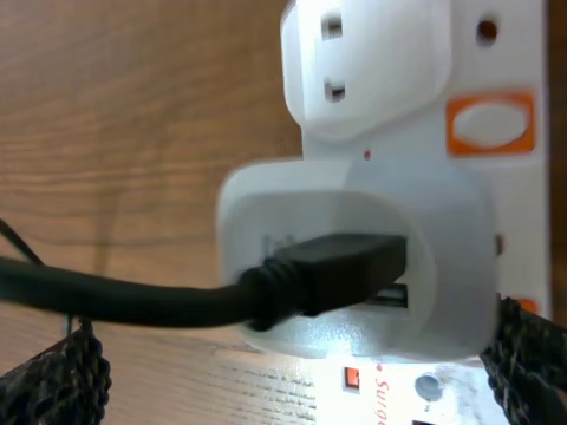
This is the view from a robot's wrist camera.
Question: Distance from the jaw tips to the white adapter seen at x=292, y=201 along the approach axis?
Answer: 1.0 cm

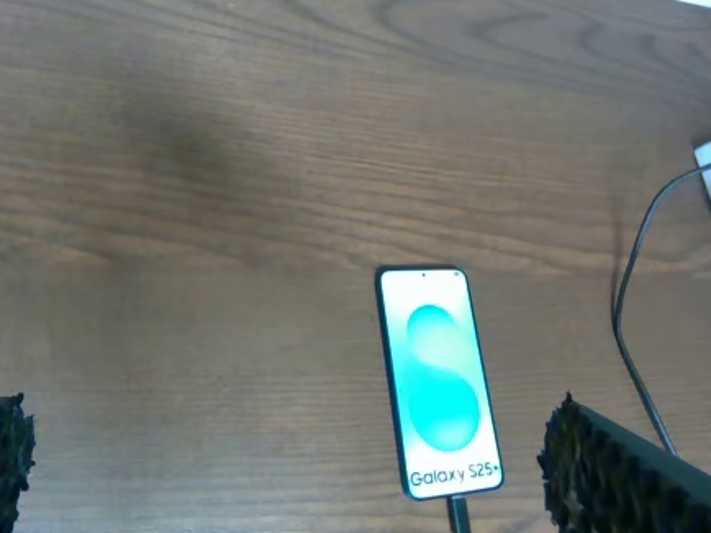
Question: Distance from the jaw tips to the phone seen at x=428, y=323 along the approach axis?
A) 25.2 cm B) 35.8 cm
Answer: A) 25.2 cm

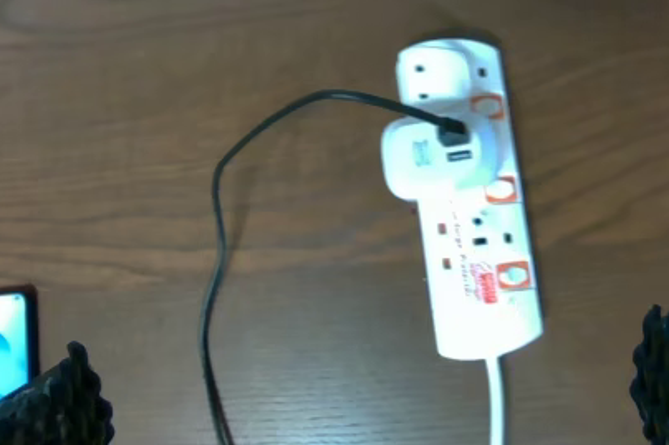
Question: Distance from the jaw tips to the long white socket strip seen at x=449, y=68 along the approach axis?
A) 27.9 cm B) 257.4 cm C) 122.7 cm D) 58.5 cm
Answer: A) 27.9 cm

